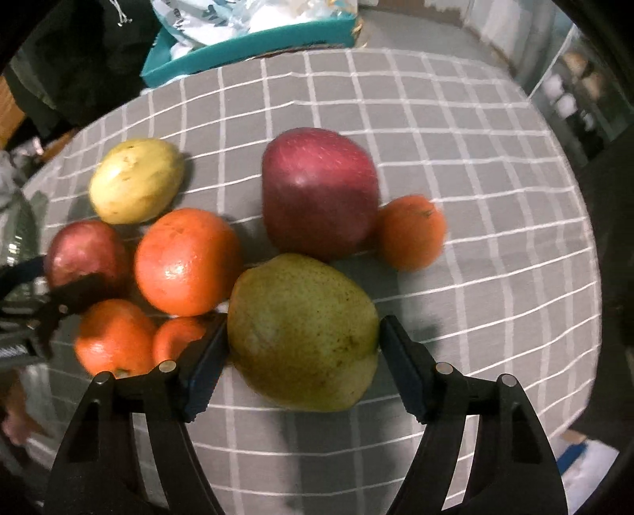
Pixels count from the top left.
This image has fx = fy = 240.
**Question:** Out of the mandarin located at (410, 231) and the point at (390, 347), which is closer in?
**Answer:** Looks like the point at (390, 347).

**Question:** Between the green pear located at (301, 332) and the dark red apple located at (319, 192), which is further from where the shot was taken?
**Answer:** The dark red apple sits farther back.

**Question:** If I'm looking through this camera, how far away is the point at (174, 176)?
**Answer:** Looks like 15.7 cm.

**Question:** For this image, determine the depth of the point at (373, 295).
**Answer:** It's about 15.1 cm away.

